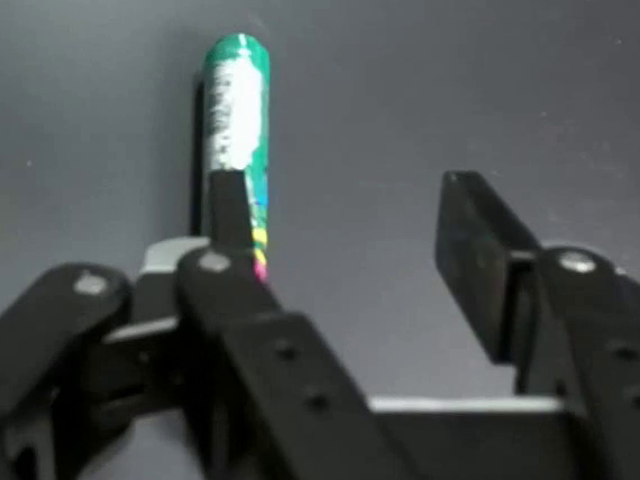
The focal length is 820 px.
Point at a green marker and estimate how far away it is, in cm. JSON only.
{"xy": [235, 64], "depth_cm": 24.2}
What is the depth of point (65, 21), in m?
0.255
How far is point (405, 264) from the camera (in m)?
0.246
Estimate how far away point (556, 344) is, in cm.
10.4
